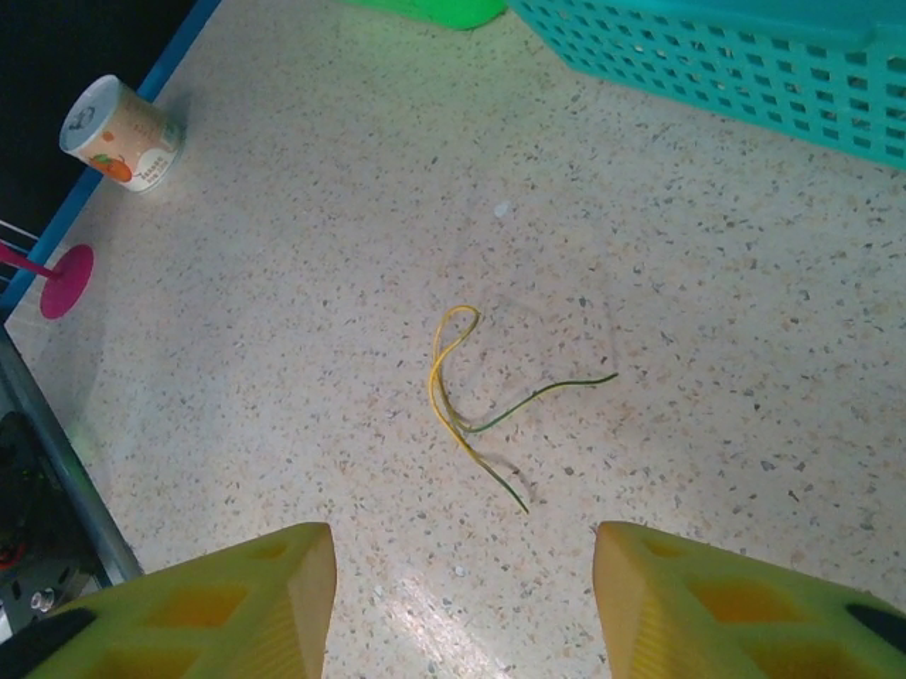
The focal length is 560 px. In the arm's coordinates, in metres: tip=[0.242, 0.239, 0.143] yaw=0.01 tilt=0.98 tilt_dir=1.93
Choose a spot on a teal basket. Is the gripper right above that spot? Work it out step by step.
Teal basket: at (810, 70)
Going straight down, the gripper lands at: (632, 576)
Gap right in the picture ≈ 0.087 m
Gap up in the picture ≈ 0.136 m
Picture right, in the arm's axes = (cos(yaw), sin(yaw)) = (cos(0.01), sin(0.01)) = (1.000, 0.010)
Picture up, in the arm's axes = (-sin(yaw), cos(yaw)) = (-0.010, 1.000)
Move = gap right · picture right + gap up · picture up = 0.087 · (1.000, 0.010) + 0.136 · (-0.010, 1.000) = (0.086, 0.137) m
Target = tip + move = (0.242, 0.239) + (0.086, 0.137) = (0.328, 0.376) m
Distance to move = √(0.086² + 0.137²) = 0.162 m
Lined up (within 0.02 m)? 0.162 ≥ 0.02, so no
